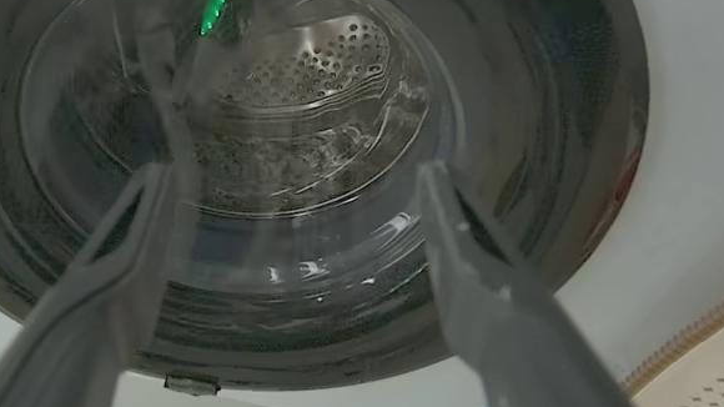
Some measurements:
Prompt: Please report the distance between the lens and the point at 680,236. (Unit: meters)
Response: Approx. 0.530 m.

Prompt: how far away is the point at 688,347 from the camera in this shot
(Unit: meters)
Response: Approx. 0.488 m.

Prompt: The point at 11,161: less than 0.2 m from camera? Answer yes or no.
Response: No.

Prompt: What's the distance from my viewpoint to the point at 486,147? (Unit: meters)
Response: Approx. 0.418 m.

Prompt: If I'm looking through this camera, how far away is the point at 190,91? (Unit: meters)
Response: Approx. 0.438 m.

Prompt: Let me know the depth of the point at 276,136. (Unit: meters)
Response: Approx. 0.475 m.

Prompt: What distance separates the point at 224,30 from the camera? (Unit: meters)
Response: Approx. 0.406 m.

